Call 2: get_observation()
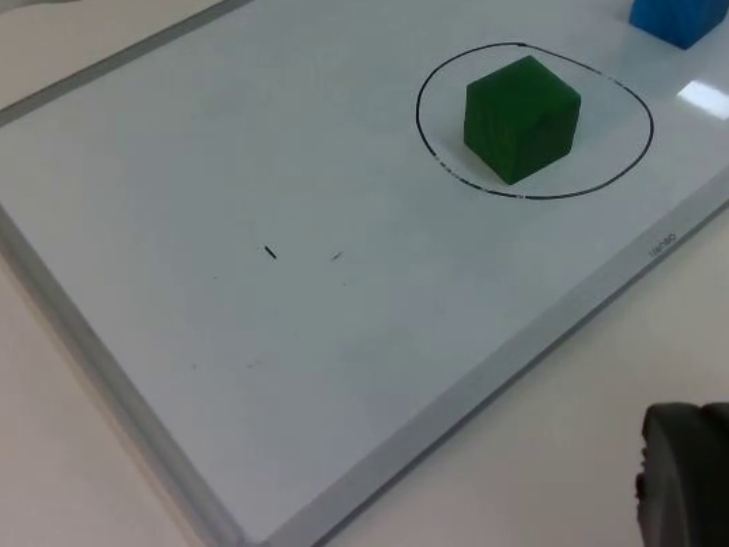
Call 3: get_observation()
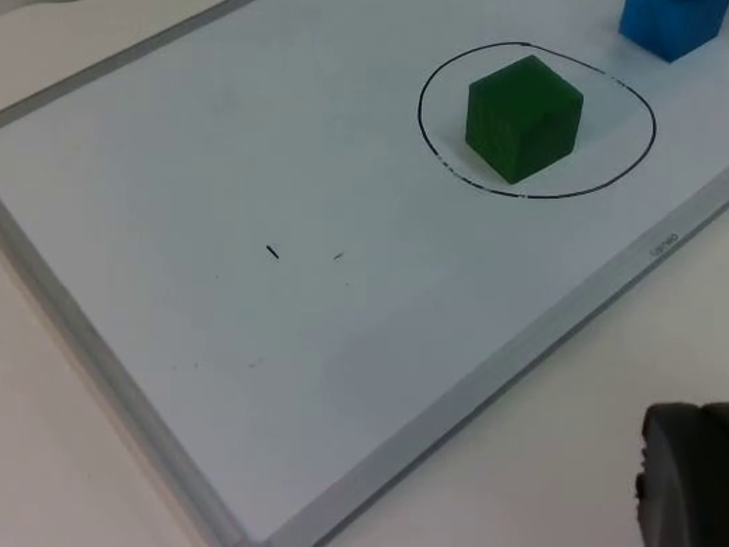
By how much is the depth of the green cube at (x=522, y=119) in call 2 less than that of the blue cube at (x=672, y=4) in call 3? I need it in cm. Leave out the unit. 8.7
